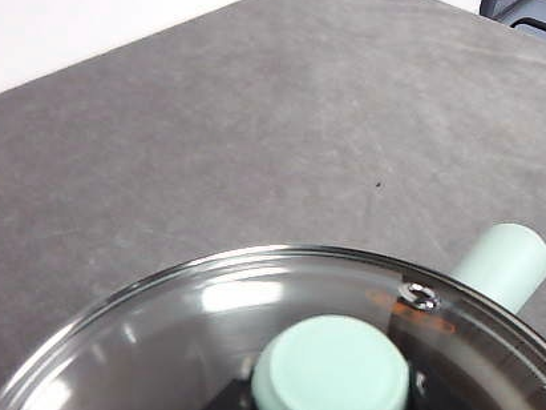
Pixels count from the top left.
> Are the camera and the surface at <262, 357> separated by more than 20 cm?
no
> In the actual world, the lid at <165, 360> is how far from the surface at <262, 357> (centimetres)? No need to be exact.
7 cm
> The lid at <165, 360> or the surface at <68, 75>, which one's closer?
the lid at <165, 360>
> In this picture, how far from the camera is the surface at <424, 252> (centimetres)? No need to be exact.
41 cm
> For this image, is the camera closer to the surface at <149, 345> or not, when compared with the surface at <162, 71>?
yes
> Which is further off, the surface at <122, 31> or the surface at <210, 313>?
the surface at <122, 31>
